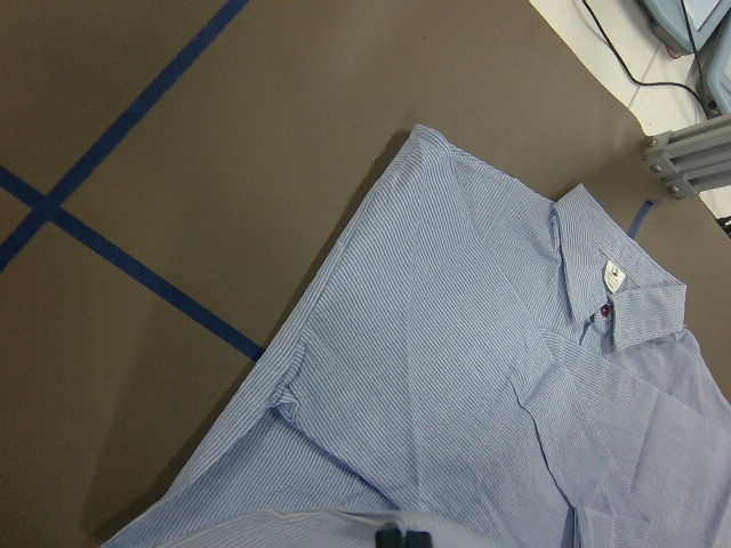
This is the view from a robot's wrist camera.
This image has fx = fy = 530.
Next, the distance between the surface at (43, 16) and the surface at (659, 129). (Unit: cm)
72.5 centimetres
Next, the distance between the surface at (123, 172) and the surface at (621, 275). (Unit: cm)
44.4 centimetres
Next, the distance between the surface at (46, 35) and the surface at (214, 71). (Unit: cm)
9.9 centimetres
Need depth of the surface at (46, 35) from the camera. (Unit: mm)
316 millimetres
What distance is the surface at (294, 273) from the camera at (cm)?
37.3 centimetres
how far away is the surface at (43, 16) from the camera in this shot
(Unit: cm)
31.6 centimetres
